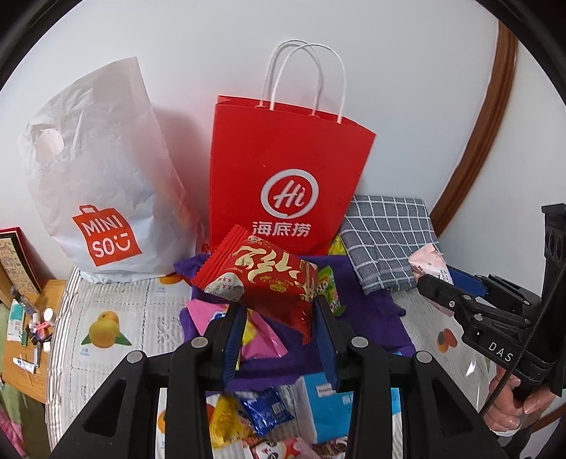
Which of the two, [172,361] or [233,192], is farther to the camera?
[233,192]

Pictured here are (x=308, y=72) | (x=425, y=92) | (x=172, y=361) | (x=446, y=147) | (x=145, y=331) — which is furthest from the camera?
(x=446, y=147)

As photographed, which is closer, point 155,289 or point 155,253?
point 155,253

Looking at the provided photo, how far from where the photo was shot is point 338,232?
0.439m

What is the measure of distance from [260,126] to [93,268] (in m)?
0.316

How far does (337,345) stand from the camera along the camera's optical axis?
0.074 meters

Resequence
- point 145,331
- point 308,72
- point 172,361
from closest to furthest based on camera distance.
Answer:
point 172,361 < point 145,331 < point 308,72

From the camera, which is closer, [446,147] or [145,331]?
[145,331]

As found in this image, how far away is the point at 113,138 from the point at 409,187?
631 mm

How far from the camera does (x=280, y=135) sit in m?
0.252

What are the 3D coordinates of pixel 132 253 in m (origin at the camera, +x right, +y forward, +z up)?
(-0.208, 0.253, -0.029)

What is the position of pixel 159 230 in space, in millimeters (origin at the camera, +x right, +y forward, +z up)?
(-162, 259, 0)

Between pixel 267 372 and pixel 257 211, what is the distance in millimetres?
224

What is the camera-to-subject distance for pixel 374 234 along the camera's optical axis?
45.1 cm

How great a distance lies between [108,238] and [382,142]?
1.729 feet

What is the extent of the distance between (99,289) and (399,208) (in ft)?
2.233

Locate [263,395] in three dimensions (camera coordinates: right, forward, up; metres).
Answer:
(-0.022, 0.199, -0.189)

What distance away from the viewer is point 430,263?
15.9 cm

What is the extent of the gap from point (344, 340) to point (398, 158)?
0.501m

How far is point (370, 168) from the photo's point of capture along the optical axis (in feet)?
1.496

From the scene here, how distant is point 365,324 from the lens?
33.3 cm

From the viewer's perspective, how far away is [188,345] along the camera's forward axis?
0.070 m

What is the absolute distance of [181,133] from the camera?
30.6 cm
